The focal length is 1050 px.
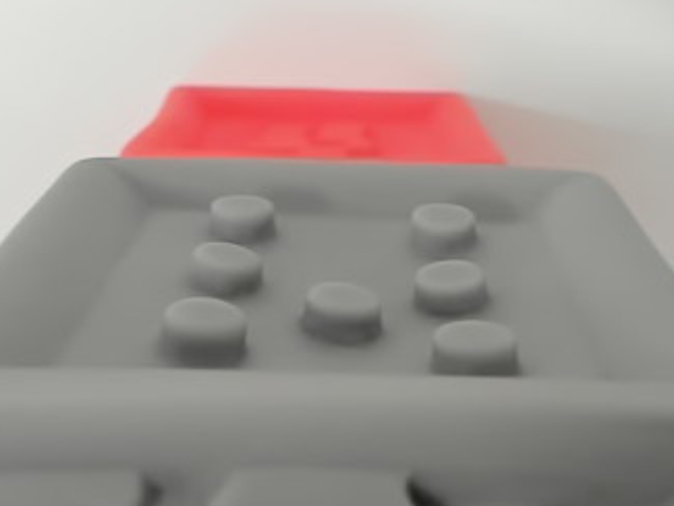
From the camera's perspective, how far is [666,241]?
200 millimetres

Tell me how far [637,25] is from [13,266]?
0.450 ft

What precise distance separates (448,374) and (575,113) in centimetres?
12.8

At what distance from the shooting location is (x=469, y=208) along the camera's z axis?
10.3 cm

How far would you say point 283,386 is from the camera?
0.069 m

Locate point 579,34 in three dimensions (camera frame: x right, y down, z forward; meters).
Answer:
(0.044, -0.039, 0.188)

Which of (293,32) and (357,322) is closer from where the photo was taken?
(357,322)

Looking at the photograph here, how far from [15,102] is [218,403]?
139 millimetres

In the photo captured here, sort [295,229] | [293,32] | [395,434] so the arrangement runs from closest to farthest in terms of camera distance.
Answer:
[395,434]
[295,229]
[293,32]

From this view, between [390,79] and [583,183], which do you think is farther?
[390,79]

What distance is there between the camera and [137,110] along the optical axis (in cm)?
19.2

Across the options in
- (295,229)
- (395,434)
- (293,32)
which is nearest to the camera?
(395,434)

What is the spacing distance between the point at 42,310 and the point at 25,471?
0.047 feet

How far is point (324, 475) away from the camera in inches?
2.73

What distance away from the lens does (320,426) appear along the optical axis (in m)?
0.068

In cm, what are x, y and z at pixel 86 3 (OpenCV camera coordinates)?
(-4.5, -4.5, 18.6)

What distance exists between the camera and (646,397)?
0.070m

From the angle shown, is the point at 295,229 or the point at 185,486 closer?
the point at 185,486

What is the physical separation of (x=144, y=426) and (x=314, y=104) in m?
0.121

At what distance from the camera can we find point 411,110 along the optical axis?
183mm

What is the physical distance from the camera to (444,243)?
0.094m

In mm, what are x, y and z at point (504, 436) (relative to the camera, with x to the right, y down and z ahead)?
(11, 12, 69)
